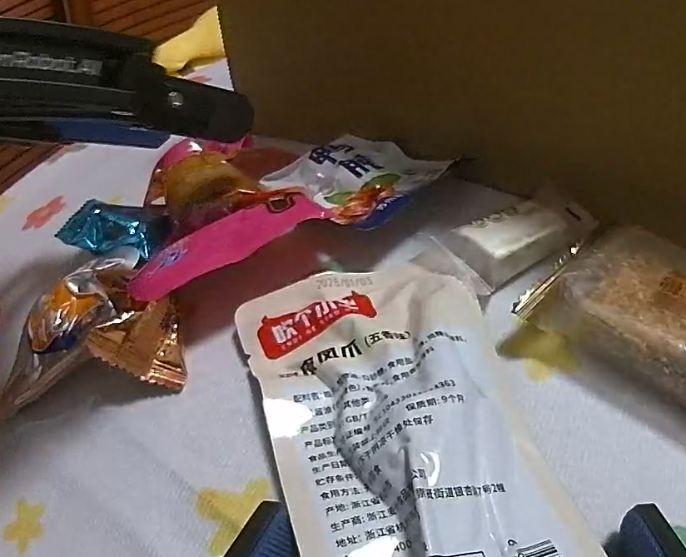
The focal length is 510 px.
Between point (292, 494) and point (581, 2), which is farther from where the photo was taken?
point (581, 2)

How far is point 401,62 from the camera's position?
20.3 centimetres

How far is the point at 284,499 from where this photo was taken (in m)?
0.120

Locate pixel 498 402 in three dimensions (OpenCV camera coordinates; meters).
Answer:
(0.038, 0.031, 0.121)

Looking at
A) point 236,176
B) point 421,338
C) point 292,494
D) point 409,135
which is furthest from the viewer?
point 409,135

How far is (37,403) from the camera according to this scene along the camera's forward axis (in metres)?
0.163

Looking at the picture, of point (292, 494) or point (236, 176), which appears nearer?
point (292, 494)

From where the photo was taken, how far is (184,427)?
0.470 ft

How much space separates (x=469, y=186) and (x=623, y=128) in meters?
0.075

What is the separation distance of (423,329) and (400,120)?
4.72 inches

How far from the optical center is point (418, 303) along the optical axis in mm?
150

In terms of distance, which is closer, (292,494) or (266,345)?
(292,494)

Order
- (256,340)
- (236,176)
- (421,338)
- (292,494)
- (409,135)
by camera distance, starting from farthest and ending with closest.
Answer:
(409,135) > (236,176) > (256,340) > (421,338) > (292,494)

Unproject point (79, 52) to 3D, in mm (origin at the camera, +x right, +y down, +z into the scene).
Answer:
(-64, -55, 101)

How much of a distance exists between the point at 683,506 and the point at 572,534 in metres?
0.037

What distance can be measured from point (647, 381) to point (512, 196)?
10.6 centimetres

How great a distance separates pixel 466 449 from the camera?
0.346 feet

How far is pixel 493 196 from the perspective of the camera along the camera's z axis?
0.210 metres

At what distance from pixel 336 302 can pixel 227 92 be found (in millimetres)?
83

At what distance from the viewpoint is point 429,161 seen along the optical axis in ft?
0.710

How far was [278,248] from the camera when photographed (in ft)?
0.663

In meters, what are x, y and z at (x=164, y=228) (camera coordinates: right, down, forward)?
(-0.075, -0.023, 0.205)

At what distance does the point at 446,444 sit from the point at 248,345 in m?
0.074
